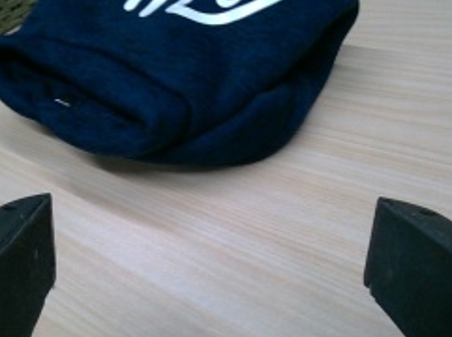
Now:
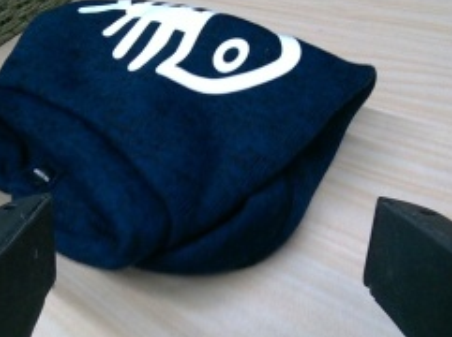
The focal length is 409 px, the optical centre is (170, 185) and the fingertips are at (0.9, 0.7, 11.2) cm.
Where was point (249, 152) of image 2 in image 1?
[254, 58]
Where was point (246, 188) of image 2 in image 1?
[254, 85]
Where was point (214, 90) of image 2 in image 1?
[219, 21]
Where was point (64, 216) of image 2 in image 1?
[90, 125]
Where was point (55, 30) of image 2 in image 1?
out of view
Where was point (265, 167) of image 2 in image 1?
[269, 68]
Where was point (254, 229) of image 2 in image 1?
[263, 119]
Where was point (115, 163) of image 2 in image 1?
[135, 77]
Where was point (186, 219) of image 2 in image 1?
[204, 109]
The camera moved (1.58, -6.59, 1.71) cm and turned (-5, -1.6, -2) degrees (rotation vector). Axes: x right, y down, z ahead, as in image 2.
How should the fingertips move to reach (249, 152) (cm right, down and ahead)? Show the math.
Match in image 1: (254, 58)
Lens distortion: small
Without the rotation = (254, 58) rotated by (5, 1.6, 2) degrees = (274, 20)
Parallax in y = 20 - 152 = -132 px
Pixels from centre = 20 - 185 = -165 px
Depth = (focal length · move down - pixels from centre · move ahead) / parallax = (409 · (-6.59) - (-165) · 1.71) / (-132) = (-2695.31 - (-282.15)) / (-132) = -2413.16 / (-132) = 18.3 cm
Right of the camera = (x - centre x) · depth / focal length = (249 - 170) · 18.3 / 409 = 3.5 cm
Down from the camera = (y - centre y) · depth / focal length = (152 - 185) · 18.3 / 409 = -1.5 cm
From the fingertips = (right, down, depth) - fingertips = (3.5, -1.5, 18.3) - (0.9, 0.7, 11.2) = (2.6, -2.2, 7.1) cm
Is that point where the fingertips would close? no
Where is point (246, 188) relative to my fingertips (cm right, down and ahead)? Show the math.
Match in image 1: (254, 85)
Lens distortion: small
Without the rotation = (254, 85) rotated by (5, 1.6, 2) degrees = (272, 49)
Parallax in y = 49 - 188 = -139 px
Pixels from centre = 49 - 185 = -136 px
Depth = (focal length · move down - pixels from centre · move ahead) / parallax = (409 · (-6.59) - (-136) · 1.71) / (-139) = (-2695.31 - (-232.56)) / (-139) = -2462.75 / (-139) = 17.7 cm
Right of the camera = (x - centre x) · depth / focal length = (246 - 170) · 17.7 / 409 = 3.3 cm
Down from the camera = (y - centre y) · depth / focal length = (188 - 185) · 17.7 / 409 = 0.1 cm
From the fingertips = (right, down, depth) - fingertips = (3.3, 0.1, 17.7) - (0.9, 0.7, 11.2) = (2.4, -0.6, 6.5) cm
Is that point where the fingertips would close? no
